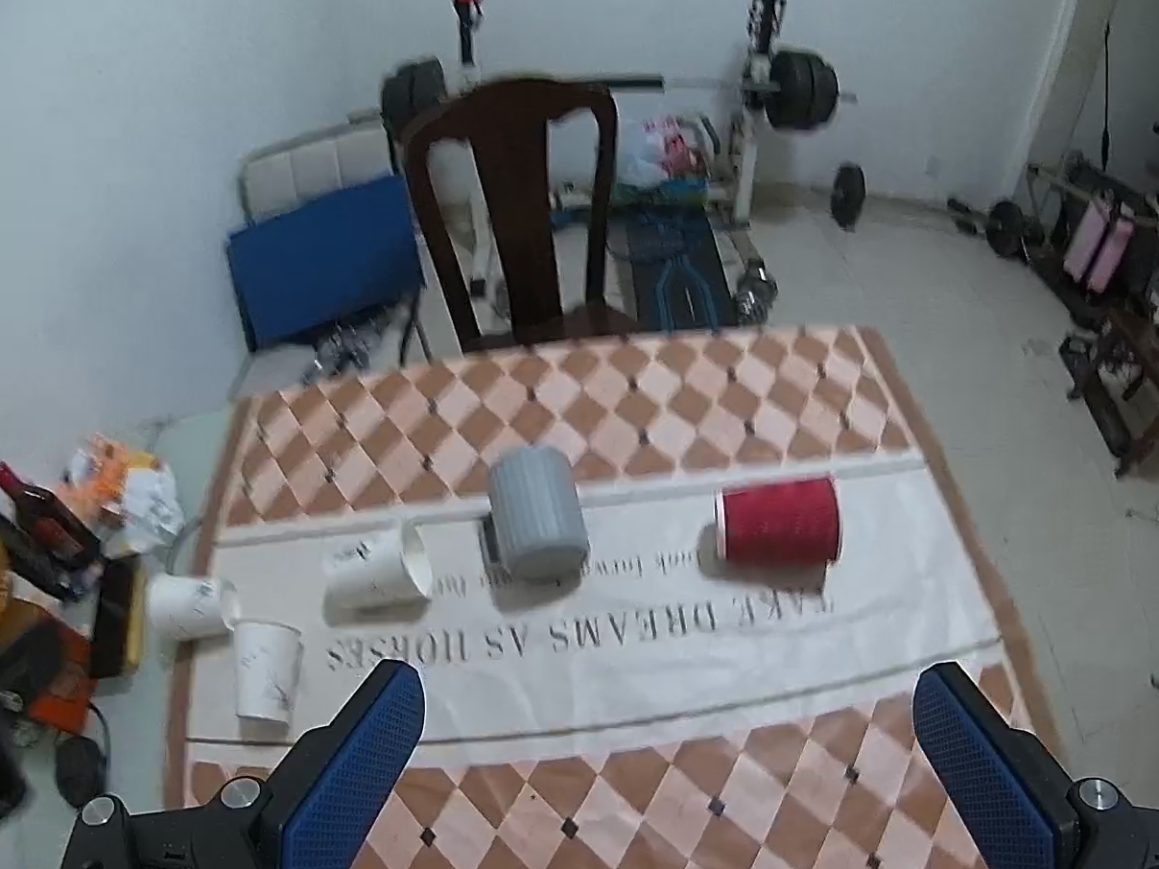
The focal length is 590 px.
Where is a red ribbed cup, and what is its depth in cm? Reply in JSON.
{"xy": [780, 521], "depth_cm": 51.1}
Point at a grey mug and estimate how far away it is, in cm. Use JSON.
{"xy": [538, 515], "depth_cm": 49.1}
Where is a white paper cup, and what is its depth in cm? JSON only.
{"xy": [378, 573], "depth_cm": 47.1}
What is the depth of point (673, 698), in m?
0.485
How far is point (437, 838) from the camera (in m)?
0.399
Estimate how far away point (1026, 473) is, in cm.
158.2
